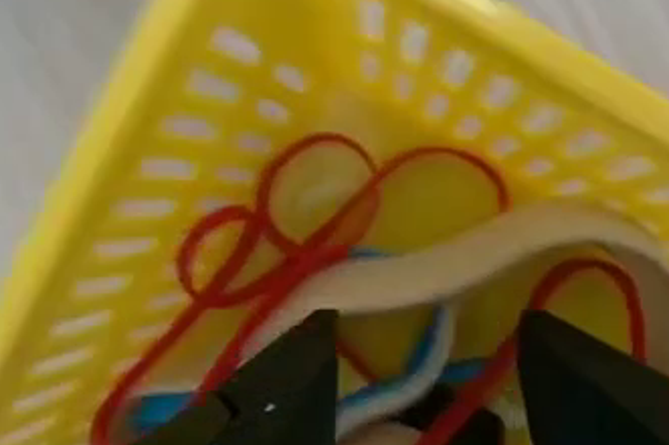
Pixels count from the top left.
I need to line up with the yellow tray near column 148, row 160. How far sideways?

left 1.7 in

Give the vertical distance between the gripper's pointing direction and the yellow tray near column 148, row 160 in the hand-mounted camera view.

up 1.2 in

